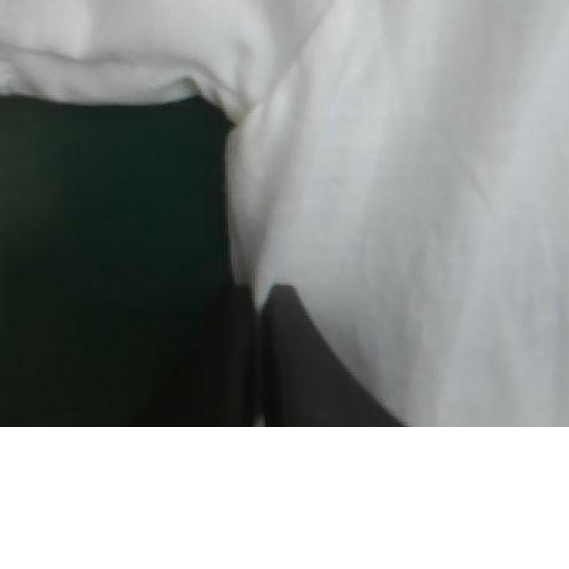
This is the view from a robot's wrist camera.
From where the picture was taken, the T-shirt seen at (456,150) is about 12cm away.
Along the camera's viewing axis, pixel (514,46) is 12cm out.
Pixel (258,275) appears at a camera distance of 12cm.
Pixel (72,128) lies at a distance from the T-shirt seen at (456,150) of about 7cm.
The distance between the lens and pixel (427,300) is 13cm.
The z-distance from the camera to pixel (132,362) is 12cm.
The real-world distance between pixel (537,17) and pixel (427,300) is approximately 6cm.
